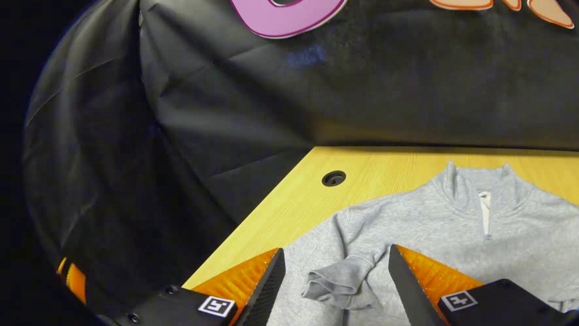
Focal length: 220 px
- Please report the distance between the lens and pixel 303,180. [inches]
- 19.9 in
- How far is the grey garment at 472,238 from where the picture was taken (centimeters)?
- 18.8 cm
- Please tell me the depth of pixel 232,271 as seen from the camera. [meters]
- 0.114 m
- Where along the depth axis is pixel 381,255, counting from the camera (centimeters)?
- 24.0 cm
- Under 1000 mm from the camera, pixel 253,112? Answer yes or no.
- yes
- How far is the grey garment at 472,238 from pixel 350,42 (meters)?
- 0.430 m
